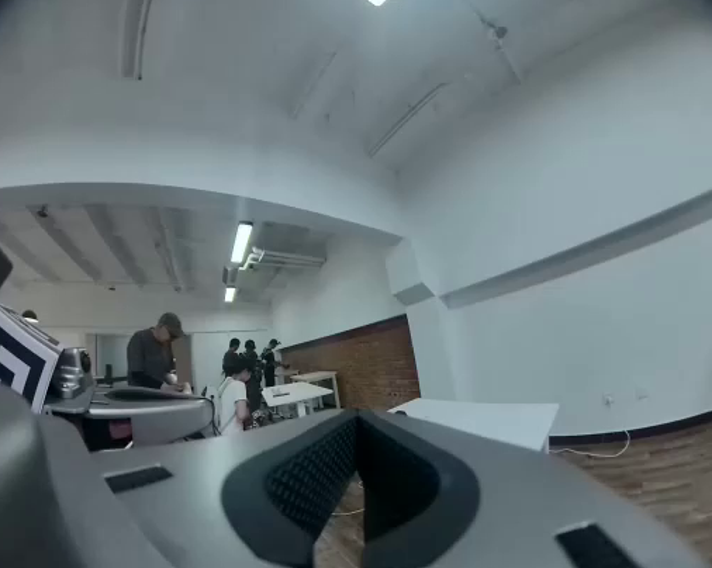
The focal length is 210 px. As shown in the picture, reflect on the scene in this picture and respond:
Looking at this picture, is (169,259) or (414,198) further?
(169,259)

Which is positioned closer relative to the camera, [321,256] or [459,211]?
[459,211]

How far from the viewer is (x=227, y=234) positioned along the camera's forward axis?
9.889ft

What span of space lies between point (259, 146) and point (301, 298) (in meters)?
3.06

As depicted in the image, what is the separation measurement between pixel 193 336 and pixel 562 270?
670.3cm

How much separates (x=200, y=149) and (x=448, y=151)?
1.99m

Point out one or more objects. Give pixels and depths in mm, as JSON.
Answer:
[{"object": "white table", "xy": [476, 422], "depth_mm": 660}]

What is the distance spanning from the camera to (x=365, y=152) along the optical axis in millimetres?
1978

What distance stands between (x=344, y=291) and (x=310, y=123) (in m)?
2.06

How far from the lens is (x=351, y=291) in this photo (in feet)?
9.42

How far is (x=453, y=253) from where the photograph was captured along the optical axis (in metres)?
1.72

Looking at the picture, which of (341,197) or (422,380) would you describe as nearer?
(341,197)

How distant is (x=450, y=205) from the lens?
174.4 centimetres

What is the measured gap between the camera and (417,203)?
203.7 centimetres

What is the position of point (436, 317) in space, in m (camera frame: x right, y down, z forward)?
(0.710, 0.286, 1.772)

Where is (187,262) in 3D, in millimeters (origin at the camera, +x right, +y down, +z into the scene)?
(-3273, -472, 3570)

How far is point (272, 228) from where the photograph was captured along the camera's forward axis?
3.00 metres

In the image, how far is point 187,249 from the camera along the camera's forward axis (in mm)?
3185
